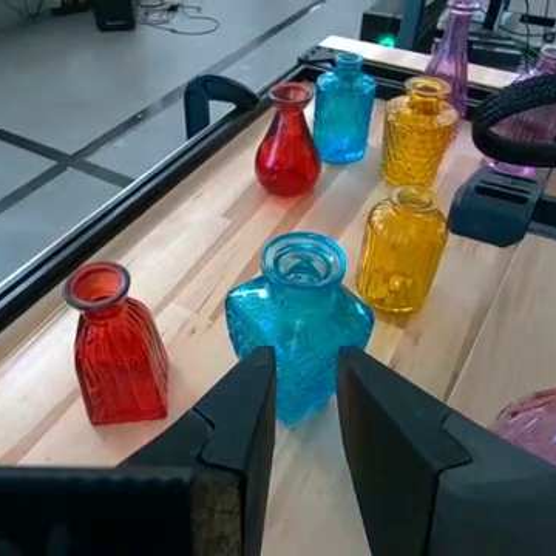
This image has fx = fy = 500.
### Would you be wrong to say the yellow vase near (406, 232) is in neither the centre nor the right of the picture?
yes

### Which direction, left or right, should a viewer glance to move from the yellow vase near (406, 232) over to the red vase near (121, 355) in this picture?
left

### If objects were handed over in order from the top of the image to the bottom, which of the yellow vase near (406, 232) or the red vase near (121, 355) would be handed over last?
the red vase

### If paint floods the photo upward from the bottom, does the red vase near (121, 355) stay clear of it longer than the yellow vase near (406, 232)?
no

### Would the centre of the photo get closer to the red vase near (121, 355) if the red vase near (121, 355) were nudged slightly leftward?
no

